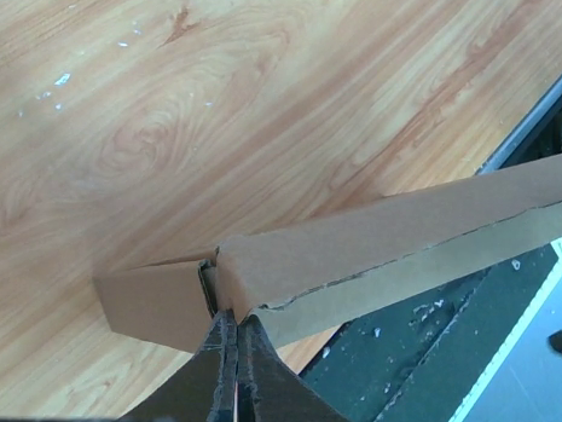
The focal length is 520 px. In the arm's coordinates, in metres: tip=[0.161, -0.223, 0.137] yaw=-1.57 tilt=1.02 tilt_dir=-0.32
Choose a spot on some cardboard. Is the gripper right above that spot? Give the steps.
Cardboard: pixel (308, 275)
Where the gripper would land: (190, 317)
Gap right in the image ≈ 0.015 m
Gap up in the image ≈ 0.014 m
Image right, in the arm's axes = (cos(yaw), sin(yaw)) = (cos(-1.57), sin(-1.57)) = (0.001, -1.000)
Image up, in the arm's axes = (-sin(yaw), cos(yaw)) = (1.000, 0.001)
Move = gap right * image right + gap up * image up = 0.015 * (0.001, -1.000) + 0.014 * (1.000, 0.001) = (0.014, -0.015) m
Goal = tip + move = (0.161, -0.223) + (0.014, -0.015) = (0.175, -0.238) m
Length of the move = sqrt(0.014^2 + (-0.015)^2) = 0.021 m
Lined up (within 0.02 m)? 0.021 >= 0.02, so no
